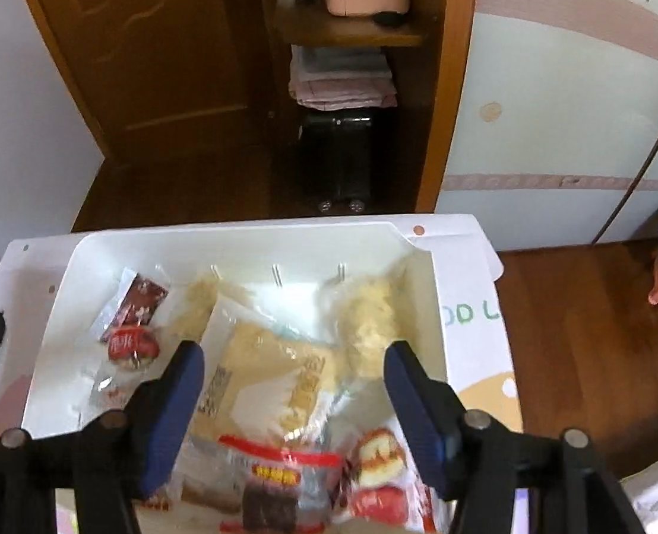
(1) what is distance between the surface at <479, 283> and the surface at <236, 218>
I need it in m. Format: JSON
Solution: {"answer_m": 1.016}
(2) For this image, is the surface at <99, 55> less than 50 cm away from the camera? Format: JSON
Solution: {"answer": false}
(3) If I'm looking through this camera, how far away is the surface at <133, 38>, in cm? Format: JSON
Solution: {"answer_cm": 97.6}
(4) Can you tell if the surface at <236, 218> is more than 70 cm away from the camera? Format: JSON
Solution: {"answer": true}
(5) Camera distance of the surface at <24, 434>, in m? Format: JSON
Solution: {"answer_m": 0.056}
